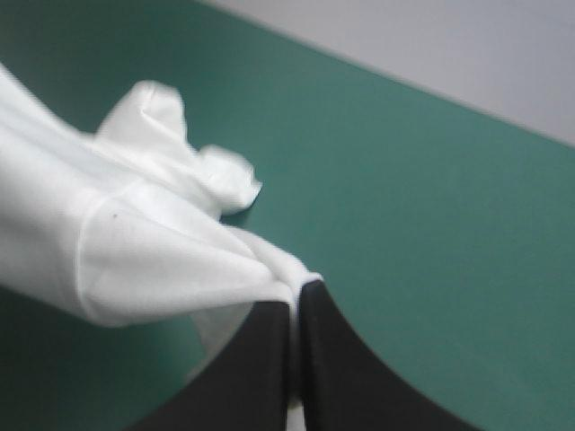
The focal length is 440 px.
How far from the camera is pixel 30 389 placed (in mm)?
373

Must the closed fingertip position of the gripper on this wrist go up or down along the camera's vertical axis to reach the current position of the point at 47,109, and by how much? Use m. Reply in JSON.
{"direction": "up", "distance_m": 0.126}

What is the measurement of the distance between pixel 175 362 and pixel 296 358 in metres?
0.338

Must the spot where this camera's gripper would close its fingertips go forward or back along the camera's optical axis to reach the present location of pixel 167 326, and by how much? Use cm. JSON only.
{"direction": "forward", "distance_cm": 30.5}

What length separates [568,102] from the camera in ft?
2.375

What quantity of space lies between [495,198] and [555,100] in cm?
25.0

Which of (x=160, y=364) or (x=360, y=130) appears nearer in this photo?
(x=160, y=364)

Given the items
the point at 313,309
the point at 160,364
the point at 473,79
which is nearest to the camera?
the point at 313,309

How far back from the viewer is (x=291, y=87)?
0.601 m

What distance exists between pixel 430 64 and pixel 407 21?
8.4cm

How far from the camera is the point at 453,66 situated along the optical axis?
69.1 centimetres

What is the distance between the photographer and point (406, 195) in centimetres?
56.7

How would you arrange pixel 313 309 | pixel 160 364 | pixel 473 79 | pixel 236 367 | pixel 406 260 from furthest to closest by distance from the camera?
pixel 473 79 → pixel 406 260 → pixel 160 364 → pixel 313 309 → pixel 236 367

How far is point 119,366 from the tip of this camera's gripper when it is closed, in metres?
0.339

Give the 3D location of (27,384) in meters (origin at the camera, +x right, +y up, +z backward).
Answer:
(-0.217, -0.159, -0.374)

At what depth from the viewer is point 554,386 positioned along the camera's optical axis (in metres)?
0.495

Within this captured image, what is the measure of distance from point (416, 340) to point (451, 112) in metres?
0.343

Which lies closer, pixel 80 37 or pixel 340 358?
pixel 340 358

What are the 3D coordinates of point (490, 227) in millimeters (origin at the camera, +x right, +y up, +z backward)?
(263, -42, -575)

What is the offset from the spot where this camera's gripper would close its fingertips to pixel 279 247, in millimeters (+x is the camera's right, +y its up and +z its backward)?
(-9, -26, -371)

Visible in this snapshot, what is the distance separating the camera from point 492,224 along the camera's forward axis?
577 mm

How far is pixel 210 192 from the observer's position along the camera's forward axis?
0.481m

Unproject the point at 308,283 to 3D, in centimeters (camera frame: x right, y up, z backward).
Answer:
(0.6, -2.3, -11.5)

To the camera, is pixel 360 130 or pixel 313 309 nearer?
pixel 313 309

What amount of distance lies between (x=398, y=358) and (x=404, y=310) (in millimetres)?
53

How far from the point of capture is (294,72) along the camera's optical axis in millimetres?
615

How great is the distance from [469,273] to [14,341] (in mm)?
479
